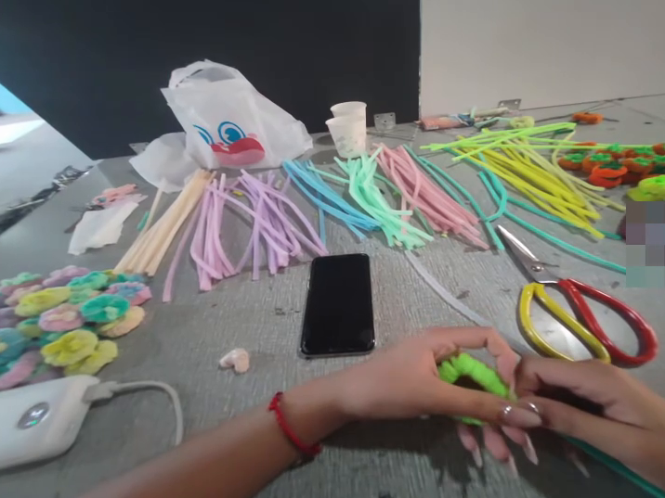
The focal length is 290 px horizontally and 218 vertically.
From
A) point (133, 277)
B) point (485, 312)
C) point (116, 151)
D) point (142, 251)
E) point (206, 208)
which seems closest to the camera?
point (485, 312)

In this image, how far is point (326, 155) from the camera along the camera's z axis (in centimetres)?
60.0

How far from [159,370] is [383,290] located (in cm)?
23.5

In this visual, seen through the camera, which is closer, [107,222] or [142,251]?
[142,251]

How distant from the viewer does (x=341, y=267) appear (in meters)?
0.34

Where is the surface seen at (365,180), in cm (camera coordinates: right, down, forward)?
(5.2, -14.4, 44.6)

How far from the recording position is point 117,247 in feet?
1.65

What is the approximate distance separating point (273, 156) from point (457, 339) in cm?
53.0

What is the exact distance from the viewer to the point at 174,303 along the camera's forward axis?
0.38 meters

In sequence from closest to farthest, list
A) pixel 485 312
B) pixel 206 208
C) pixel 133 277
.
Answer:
pixel 485 312
pixel 133 277
pixel 206 208

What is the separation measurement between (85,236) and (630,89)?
114.9 centimetres

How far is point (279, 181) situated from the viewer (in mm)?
534

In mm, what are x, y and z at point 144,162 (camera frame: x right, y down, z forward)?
(-403, -250, 671)

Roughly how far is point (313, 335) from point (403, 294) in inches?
4.11

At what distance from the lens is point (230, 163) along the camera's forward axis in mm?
589

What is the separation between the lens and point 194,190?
1.825 feet

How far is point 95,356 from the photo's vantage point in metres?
0.33

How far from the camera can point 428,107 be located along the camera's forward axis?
61.4cm

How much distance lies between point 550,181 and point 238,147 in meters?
0.53

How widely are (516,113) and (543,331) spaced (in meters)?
0.65

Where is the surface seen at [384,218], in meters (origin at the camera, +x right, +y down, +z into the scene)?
(0.069, -0.054, 0.376)

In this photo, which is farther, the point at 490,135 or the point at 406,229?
the point at 490,135
